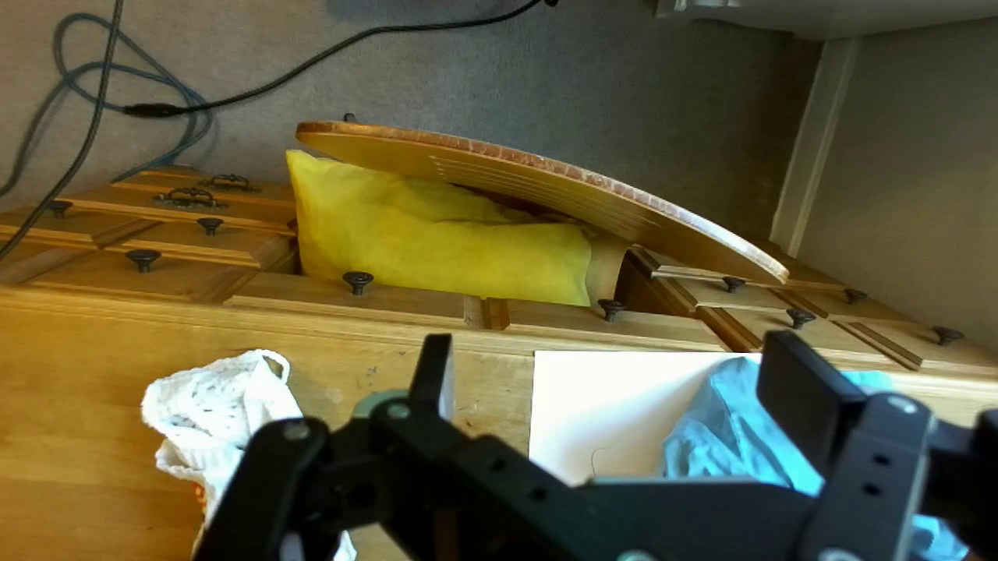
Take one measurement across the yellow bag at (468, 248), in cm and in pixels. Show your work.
Physical size ≈ 36.7 cm
Edges: (297, 211), (586, 274)
Apparent size = sqrt((586 - 297)^2 + (274 - 211)^2) = 296 px
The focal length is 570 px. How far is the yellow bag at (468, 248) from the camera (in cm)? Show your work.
Depth = focal length * physical size / apparent size = 570 * 36.7 / 296 = 70.7 cm
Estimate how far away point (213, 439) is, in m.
0.463
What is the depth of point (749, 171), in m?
1.220
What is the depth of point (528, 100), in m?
1.157
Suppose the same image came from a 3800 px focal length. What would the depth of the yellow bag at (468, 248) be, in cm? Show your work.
Depth = focal length * physical size / apparent size = 3800 * 36.7 / 296 = 471.1 cm
